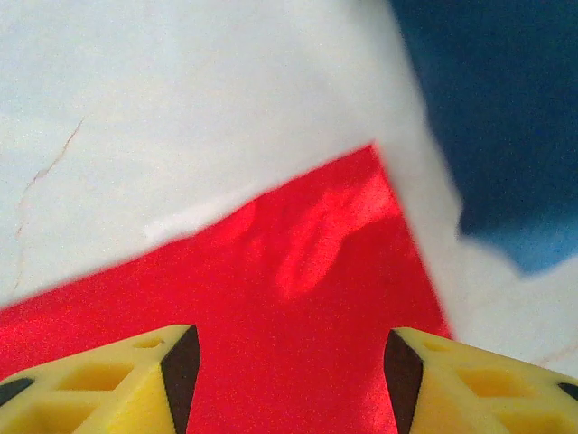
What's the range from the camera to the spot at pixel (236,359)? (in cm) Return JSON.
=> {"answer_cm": 17.5}
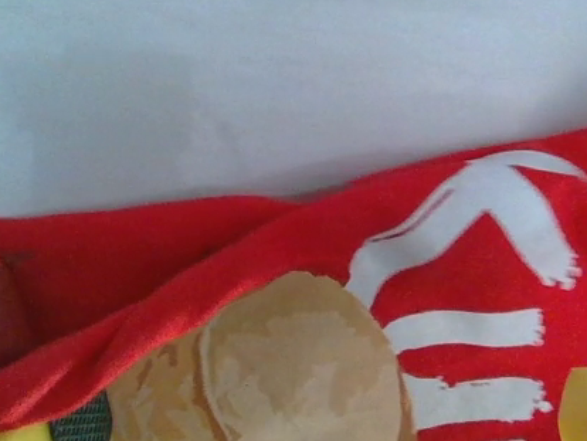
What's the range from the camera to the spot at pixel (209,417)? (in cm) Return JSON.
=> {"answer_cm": 9.6}
